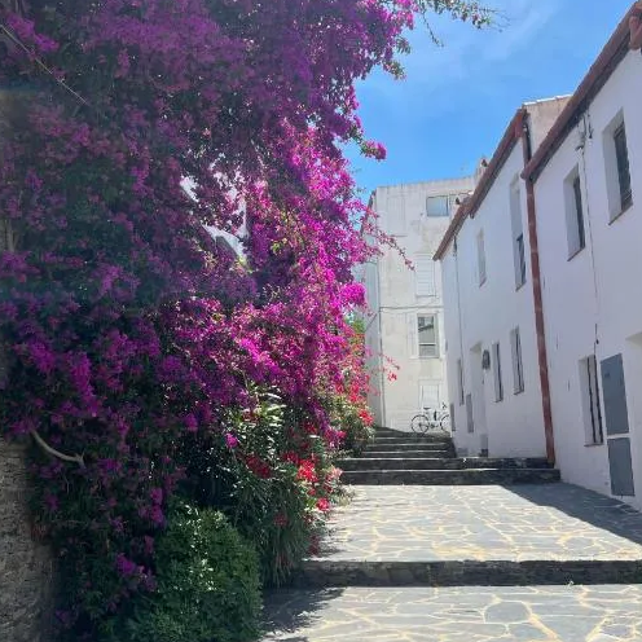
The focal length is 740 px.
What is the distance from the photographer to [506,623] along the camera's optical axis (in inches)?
203

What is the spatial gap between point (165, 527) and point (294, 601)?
150 cm

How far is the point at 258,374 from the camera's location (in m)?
5.53

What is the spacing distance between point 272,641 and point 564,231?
7.69 metres

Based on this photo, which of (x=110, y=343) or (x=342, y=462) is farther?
(x=342, y=462)

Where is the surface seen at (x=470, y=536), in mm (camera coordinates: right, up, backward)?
(1519, -2190, -7506)

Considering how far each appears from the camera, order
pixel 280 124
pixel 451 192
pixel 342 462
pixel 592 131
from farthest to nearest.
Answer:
pixel 451 192 → pixel 342 462 → pixel 592 131 → pixel 280 124

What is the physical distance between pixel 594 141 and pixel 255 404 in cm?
589

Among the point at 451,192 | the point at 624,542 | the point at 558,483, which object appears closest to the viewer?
the point at 624,542

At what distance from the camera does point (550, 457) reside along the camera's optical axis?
11692 millimetres

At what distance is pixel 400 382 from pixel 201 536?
1878 centimetres

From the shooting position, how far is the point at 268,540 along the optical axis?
6.00 metres

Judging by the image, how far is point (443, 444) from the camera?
18.0m

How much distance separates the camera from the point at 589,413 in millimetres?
10193

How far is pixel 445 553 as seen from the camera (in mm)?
6695

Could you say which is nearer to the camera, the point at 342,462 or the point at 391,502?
the point at 391,502

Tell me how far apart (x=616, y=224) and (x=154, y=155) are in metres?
6.05

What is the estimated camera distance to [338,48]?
4.98m

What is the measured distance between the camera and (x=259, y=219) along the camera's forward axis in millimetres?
6528

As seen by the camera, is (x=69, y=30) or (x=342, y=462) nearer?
(x=69, y=30)

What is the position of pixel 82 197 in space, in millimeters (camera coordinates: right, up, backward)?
(-1450, 750, -4538)

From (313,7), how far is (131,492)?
3326mm

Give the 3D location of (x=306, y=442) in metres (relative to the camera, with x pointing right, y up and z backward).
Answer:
(-0.13, -1.10, -6.72)
